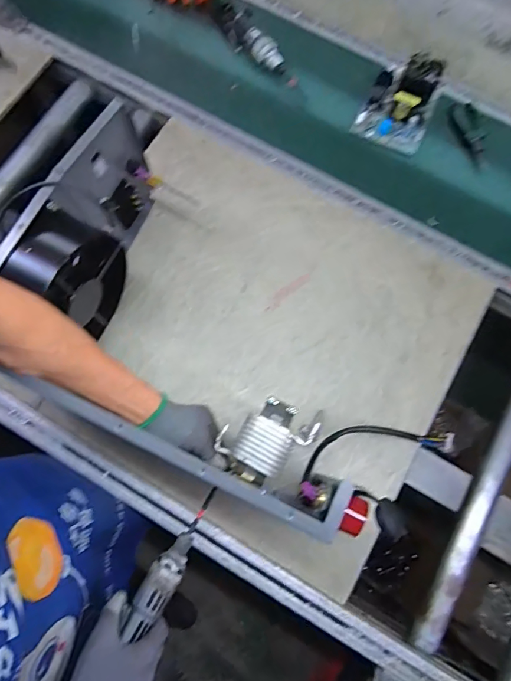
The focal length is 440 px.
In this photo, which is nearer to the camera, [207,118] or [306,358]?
[306,358]

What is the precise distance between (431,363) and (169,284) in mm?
478

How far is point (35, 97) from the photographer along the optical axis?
0.915 metres

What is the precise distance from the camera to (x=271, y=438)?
54.9 centimetres

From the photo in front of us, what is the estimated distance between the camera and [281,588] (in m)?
0.667

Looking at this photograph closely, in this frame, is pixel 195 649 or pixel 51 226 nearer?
pixel 51 226

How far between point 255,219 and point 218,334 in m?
0.232

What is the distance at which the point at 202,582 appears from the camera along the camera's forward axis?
130.3 cm

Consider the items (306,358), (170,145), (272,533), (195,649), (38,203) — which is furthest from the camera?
(195,649)

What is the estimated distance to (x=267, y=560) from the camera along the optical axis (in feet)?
2.196

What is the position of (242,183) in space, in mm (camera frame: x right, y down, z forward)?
(-25, -300, 834)

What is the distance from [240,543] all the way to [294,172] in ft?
2.202

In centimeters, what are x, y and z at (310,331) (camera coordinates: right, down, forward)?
(9.5, -1.5, 76.1)

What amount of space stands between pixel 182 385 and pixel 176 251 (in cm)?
24.5

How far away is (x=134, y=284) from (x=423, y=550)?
1.066 meters

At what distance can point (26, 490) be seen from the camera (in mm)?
514

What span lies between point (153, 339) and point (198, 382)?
0.108 metres

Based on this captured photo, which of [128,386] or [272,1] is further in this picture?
[272,1]

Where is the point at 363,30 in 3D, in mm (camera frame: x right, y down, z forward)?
(227, -649, 913)

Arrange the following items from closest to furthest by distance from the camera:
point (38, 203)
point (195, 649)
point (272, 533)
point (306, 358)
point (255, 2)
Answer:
point (38, 203)
point (272, 533)
point (306, 358)
point (255, 2)
point (195, 649)

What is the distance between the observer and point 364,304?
772mm

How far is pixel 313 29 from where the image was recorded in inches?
35.77

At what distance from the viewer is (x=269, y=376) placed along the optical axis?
741mm
